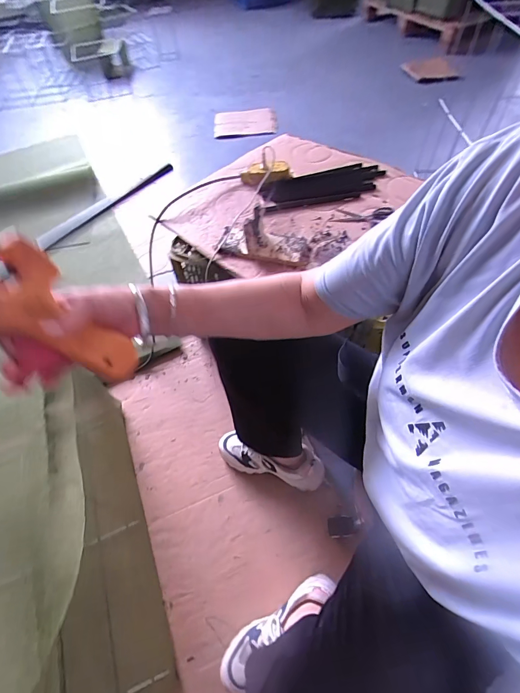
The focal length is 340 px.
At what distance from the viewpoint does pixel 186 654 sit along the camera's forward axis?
26.30 inches

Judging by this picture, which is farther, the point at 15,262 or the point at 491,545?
the point at 15,262

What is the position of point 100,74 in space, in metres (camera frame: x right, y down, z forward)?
(-0.972, -1.662, 2.095)

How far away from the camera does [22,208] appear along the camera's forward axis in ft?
4.722

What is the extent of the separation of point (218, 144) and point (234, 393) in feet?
5.103

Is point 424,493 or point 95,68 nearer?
point 424,493

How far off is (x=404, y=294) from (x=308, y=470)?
0.522 metres

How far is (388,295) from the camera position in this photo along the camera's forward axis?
36.3 centimetres

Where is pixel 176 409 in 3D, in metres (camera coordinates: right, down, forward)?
(-0.231, 0.175, 0.949)

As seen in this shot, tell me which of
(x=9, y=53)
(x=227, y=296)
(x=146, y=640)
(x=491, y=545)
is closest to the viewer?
(x=491, y=545)

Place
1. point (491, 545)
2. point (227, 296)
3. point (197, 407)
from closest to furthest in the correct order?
point (491, 545) < point (227, 296) < point (197, 407)

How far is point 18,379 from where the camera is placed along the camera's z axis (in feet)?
0.981

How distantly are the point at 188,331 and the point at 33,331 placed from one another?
0.159 meters

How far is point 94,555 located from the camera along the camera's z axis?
0.723m

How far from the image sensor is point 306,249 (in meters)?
0.772

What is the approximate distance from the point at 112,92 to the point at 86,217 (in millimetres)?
2362

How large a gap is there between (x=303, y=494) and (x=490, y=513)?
607 mm

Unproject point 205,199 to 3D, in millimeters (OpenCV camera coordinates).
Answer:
(-147, -398, 930)

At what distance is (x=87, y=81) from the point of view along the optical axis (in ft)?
6.954

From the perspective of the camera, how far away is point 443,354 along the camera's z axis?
29.6 cm

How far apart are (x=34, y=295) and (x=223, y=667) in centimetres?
71.3

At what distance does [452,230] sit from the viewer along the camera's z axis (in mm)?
275

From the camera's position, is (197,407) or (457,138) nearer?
(197,407)
